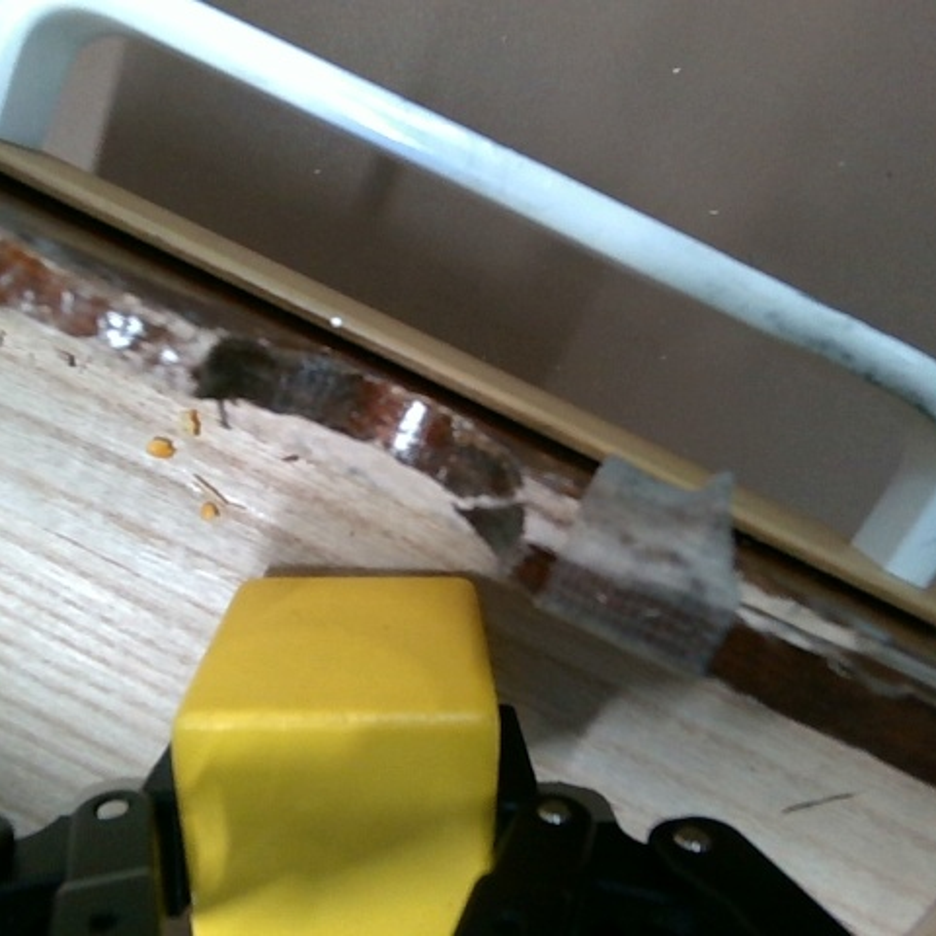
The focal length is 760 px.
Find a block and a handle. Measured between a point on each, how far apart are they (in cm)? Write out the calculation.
Block: pixel (336, 726), depth ≈ 11.1 cm
Handle: pixel (28, 39), depth ≈ 11.2 cm
Offset across the image ≈ 11.3 cm
Depth offset = 11.2 - 11.1 = 0.1 cm
Distance = √(offset across the image² + depth offset²) = √(11.3² + 0.1²) = 11.3 cm
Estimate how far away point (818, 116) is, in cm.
22.6
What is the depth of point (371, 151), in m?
0.25
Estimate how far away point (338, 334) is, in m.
0.11
